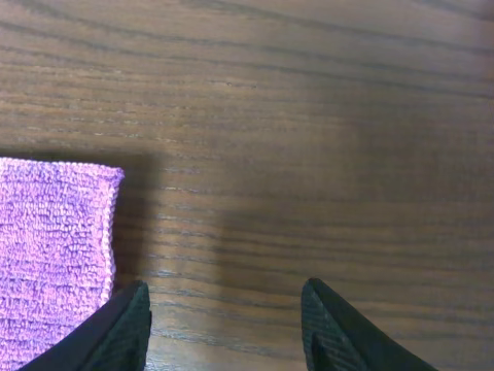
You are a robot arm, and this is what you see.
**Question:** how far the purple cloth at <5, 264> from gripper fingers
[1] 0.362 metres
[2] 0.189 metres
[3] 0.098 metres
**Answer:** [3] 0.098 metres

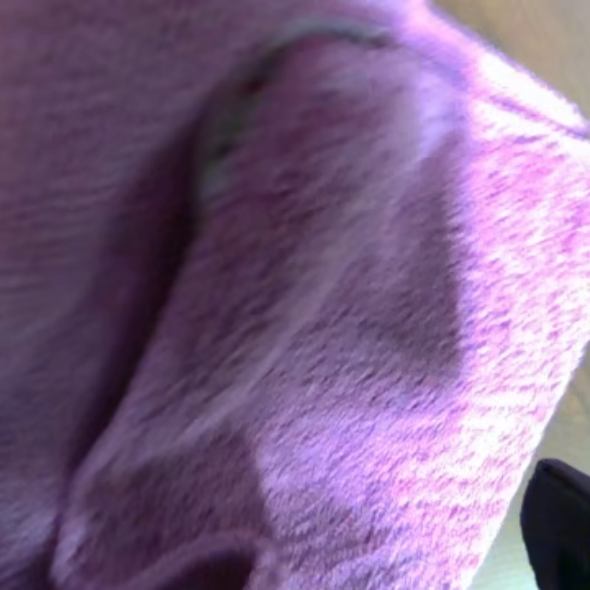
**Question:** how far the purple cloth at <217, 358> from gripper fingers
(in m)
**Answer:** 0.025 metres.

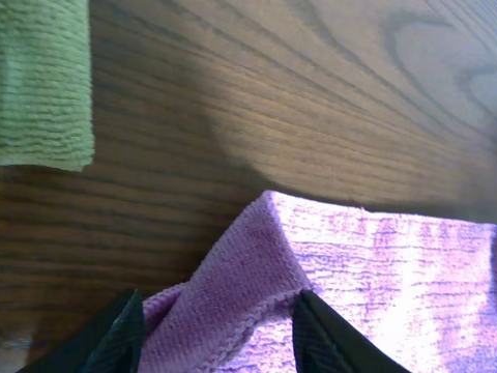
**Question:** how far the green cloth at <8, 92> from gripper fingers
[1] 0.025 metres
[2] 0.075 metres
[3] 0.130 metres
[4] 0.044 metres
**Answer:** [2] 0.075 metres

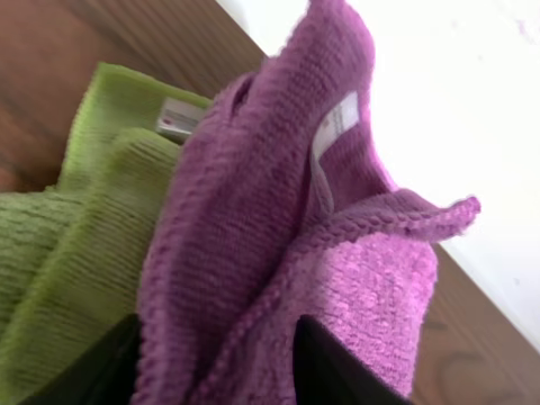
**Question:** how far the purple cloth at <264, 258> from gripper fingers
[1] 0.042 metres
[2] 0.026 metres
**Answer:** [2] 0.026 metres

